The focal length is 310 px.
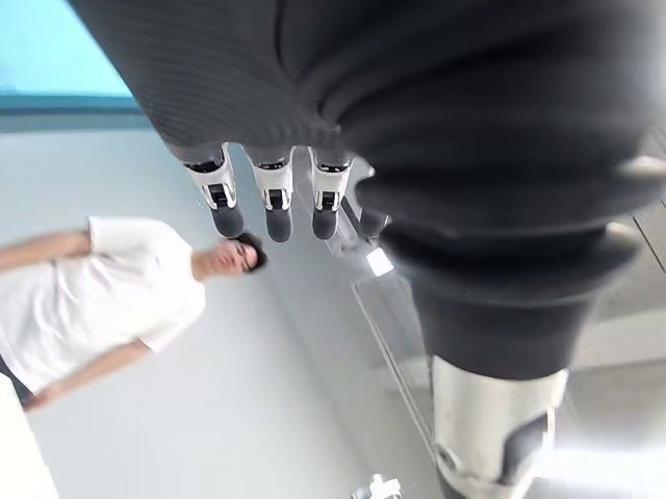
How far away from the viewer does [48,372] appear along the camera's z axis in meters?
0.883

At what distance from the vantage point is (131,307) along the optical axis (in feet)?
3.283

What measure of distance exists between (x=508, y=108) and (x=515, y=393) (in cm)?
6.0

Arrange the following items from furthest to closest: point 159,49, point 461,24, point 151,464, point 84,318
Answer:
point 151,464
point 84,318
point 159,49
point 461,24

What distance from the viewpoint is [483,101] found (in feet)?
0.145

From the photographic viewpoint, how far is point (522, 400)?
0.070 metres

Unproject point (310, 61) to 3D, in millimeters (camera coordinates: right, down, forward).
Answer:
(-5, -30, 49)

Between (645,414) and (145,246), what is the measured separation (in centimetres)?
238.3

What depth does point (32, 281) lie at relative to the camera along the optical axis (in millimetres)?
884

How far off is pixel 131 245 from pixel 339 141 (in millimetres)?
1188

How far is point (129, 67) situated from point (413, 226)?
0.234ft

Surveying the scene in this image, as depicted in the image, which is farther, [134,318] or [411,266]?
[134,318]

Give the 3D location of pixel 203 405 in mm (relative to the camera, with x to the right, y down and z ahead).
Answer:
(-810, 873, 1830)

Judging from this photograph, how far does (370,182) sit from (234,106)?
0.037 m

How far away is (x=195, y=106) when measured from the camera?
0.076 m

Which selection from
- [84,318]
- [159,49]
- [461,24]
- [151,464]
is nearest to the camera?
[461,24]

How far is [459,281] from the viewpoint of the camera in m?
0.064

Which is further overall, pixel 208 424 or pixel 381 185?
pixel 208 424

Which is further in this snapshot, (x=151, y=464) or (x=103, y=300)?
(x=151, y=464)

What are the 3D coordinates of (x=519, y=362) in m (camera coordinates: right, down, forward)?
(0.038, 0.023, 0.067)

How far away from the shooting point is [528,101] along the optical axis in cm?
4.3

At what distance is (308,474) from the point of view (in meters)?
1.988
